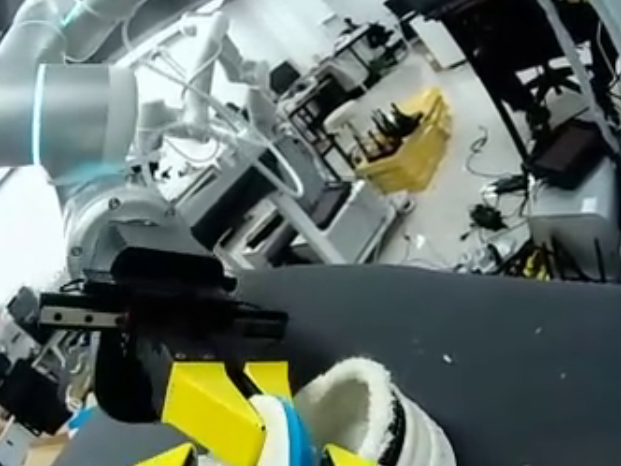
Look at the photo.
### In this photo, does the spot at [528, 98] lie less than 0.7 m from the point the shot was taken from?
no

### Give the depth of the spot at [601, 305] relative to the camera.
0.14 m

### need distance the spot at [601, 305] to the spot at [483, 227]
1.50 m

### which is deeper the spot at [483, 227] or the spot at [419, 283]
the spot at [483, 227]

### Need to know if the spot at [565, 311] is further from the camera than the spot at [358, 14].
no

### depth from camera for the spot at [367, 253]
1.84 m

